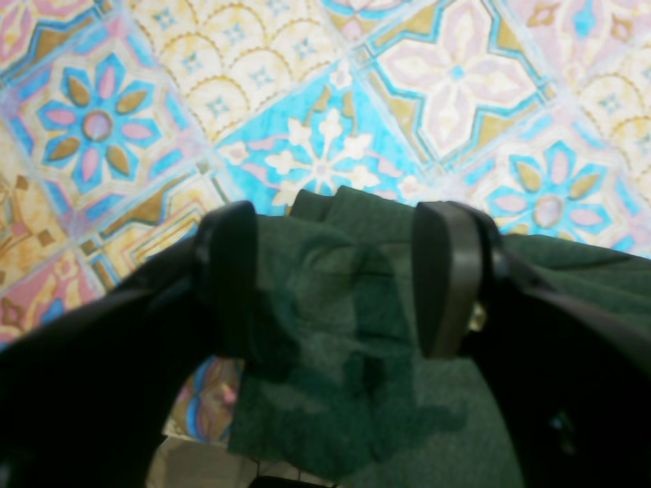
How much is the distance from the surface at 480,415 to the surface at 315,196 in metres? roughly 0.132 metres
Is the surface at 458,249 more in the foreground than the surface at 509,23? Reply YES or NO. YES
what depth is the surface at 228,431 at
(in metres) roughly 0.193 metres
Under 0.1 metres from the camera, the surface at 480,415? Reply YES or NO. NO
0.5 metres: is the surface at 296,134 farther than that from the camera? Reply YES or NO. NO
